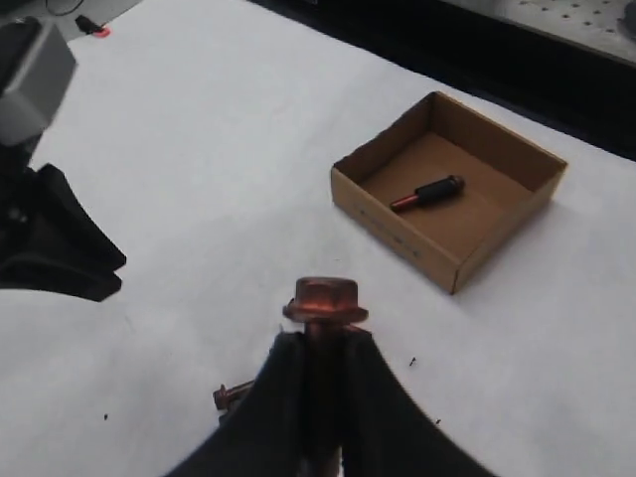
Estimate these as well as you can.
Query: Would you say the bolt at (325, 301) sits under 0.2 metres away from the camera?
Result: yes
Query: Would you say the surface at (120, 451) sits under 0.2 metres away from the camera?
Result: no
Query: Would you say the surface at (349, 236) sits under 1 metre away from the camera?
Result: yes
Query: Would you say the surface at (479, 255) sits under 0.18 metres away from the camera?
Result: no
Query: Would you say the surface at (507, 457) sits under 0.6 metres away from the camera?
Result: yes
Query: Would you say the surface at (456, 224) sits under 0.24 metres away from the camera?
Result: no
